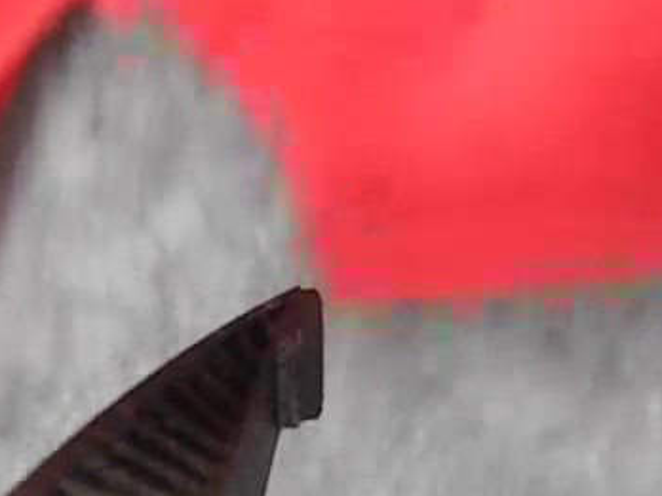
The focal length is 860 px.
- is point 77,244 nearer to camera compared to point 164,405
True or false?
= False.
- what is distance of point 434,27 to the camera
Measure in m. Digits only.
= 0.120
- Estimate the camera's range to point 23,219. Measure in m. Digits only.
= 0.135
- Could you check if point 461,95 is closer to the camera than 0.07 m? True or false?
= False.
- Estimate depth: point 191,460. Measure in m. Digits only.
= 0.099
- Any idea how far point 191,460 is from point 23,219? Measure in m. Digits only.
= 0.055
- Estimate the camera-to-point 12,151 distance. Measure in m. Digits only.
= 0.131
